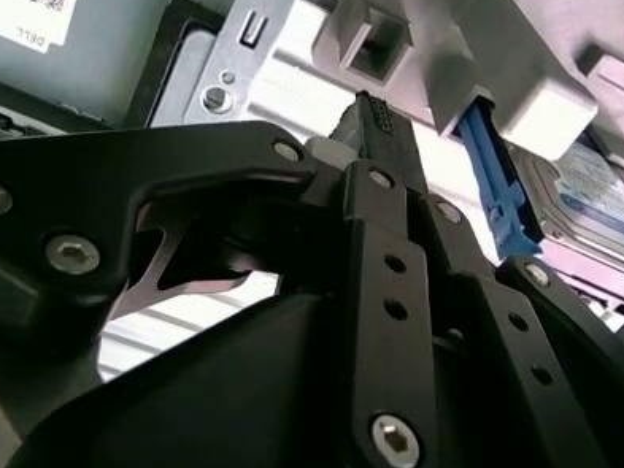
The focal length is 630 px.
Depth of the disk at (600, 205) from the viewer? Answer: 0.294 m.
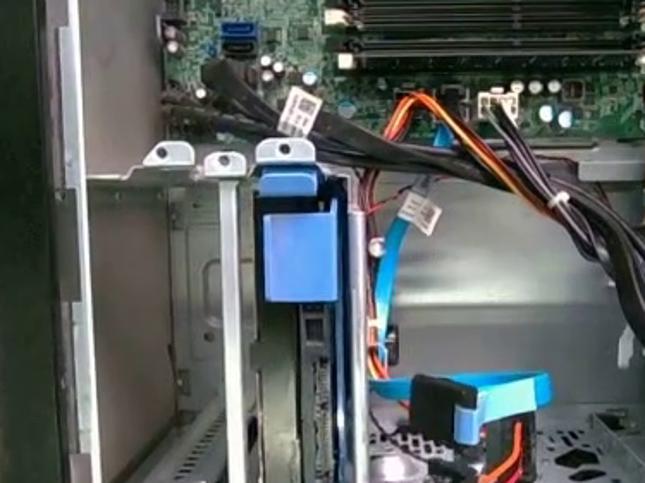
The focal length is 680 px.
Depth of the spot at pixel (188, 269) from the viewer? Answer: 0.362 m.
